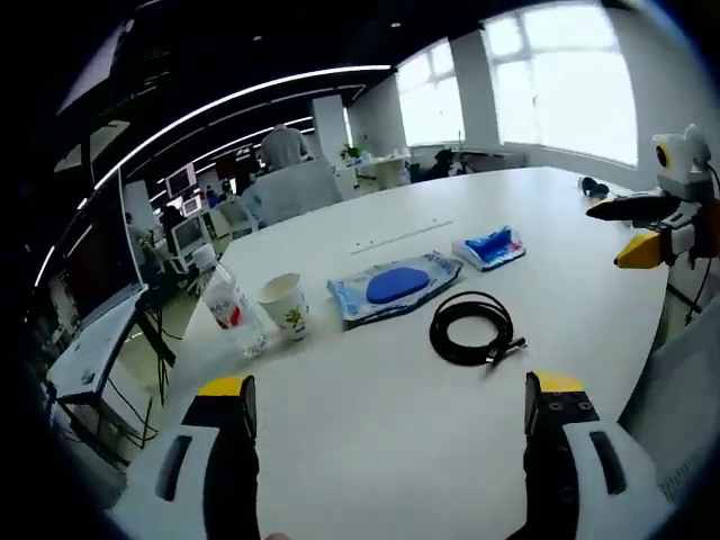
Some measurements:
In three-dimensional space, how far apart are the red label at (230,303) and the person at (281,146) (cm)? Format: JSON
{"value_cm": 255}
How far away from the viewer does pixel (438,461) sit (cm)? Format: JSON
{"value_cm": 16}
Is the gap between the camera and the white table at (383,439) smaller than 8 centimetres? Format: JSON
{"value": false}
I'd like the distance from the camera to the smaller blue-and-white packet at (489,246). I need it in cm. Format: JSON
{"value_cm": 44}
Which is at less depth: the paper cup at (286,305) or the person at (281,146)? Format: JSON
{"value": "paper cup"}
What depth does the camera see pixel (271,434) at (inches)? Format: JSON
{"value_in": 8}
